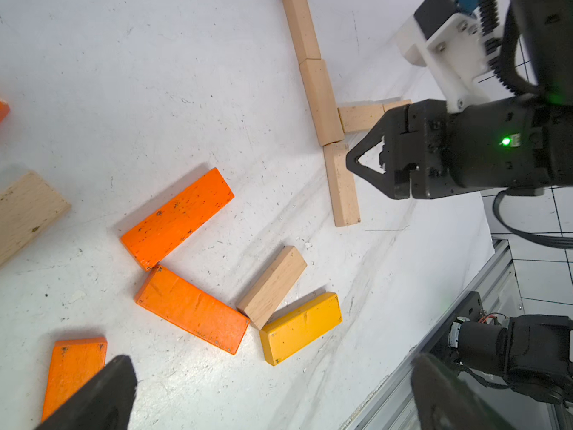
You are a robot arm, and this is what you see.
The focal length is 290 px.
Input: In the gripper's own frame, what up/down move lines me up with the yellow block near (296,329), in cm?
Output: 12.8 centimetres down
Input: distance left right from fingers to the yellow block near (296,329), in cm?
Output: 3.0 centimetres to the right
